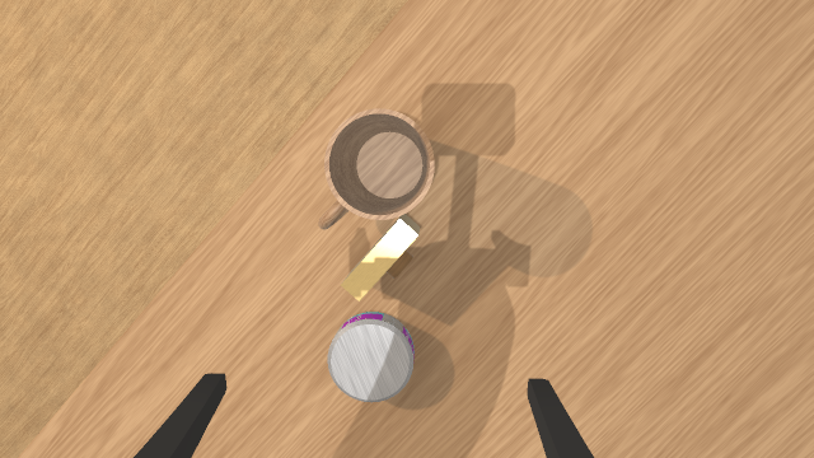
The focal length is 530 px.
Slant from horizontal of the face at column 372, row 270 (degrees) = 0
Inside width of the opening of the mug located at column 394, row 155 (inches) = 3.1
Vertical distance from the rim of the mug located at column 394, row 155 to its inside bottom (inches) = 4.3
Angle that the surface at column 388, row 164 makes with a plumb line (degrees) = 90
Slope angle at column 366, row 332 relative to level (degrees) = 0
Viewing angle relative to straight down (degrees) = 7
